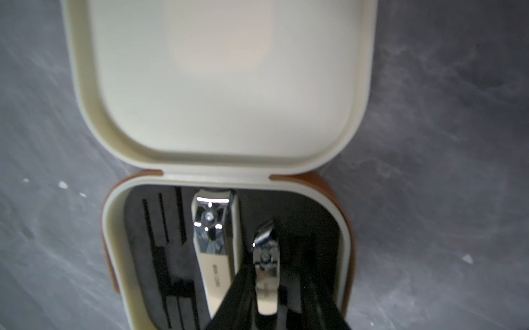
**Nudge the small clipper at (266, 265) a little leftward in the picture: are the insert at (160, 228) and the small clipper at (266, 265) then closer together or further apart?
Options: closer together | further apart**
closer together

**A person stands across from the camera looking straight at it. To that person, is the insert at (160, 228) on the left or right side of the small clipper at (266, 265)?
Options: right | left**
right

